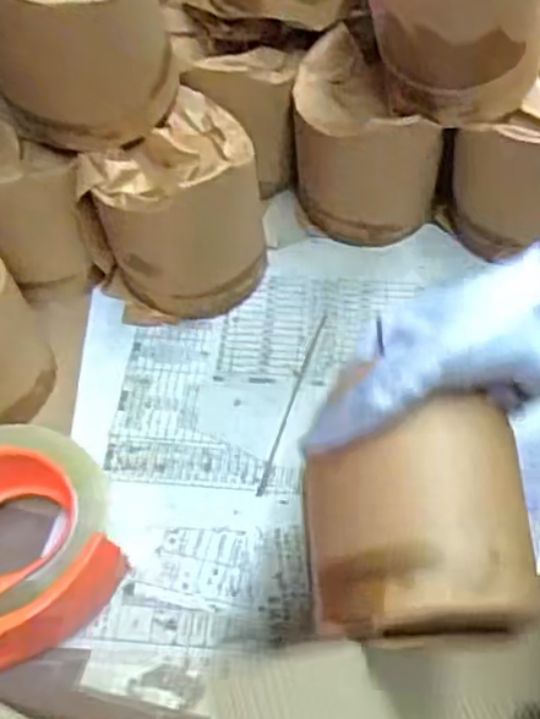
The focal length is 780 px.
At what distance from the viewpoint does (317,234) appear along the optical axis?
0.616 metres

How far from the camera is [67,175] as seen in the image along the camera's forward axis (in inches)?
20.77

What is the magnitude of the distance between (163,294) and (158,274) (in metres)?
0.016

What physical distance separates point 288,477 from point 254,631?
10.0 centimetres

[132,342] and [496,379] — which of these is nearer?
[496,379]

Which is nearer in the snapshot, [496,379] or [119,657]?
[496,379]

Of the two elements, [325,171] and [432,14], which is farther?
[325,171]

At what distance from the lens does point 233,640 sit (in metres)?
0.452

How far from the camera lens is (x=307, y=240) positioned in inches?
24.11

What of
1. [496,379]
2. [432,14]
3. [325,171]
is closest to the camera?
[496,379]

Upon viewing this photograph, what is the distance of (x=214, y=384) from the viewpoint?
54.5 centimetres

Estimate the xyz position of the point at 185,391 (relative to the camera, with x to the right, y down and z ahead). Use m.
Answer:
(-0.054, 0.025, 0.542)

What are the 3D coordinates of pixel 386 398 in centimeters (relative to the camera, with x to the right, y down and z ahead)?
(4.9, 1.7, 32.0)

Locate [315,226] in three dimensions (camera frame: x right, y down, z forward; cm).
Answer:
(3.8, -9.8, 61.9)

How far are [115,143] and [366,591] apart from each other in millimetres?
334

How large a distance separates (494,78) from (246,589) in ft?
1.135

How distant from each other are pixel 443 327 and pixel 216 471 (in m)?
0.227

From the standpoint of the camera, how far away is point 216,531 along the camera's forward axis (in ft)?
1.596

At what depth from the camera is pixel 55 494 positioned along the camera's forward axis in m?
0.500

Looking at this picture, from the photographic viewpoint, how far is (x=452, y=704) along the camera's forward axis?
0.417m

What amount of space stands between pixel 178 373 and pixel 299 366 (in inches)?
3.21

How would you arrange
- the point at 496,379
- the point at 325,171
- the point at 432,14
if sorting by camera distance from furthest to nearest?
the point at 325,171
the point at 432,14
the point at 496,379

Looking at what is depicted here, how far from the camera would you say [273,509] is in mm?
488
